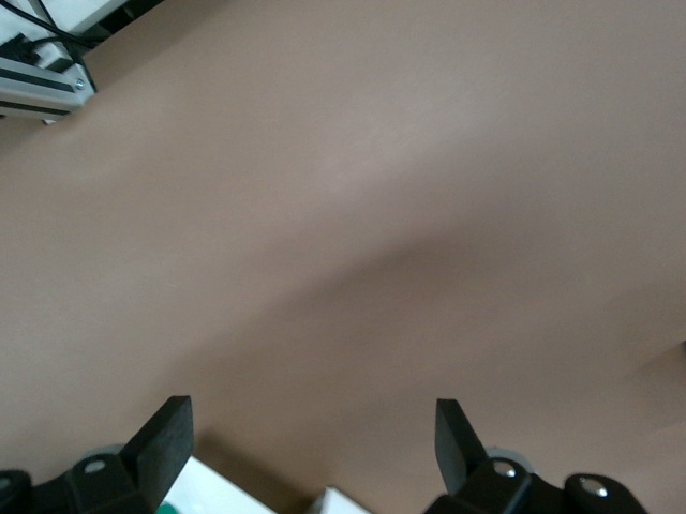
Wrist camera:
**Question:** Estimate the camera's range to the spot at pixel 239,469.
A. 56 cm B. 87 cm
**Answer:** A.

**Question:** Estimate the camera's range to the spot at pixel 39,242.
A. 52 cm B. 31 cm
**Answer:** A.

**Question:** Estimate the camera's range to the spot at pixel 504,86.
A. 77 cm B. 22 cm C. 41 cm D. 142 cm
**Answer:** C.

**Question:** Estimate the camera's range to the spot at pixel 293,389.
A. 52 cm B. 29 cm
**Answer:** A.

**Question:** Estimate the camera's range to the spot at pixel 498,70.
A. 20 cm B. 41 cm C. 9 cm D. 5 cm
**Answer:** B.

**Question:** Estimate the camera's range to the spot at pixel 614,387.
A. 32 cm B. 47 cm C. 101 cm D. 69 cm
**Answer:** B.

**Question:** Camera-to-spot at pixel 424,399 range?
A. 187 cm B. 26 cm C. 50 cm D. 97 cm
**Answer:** C.

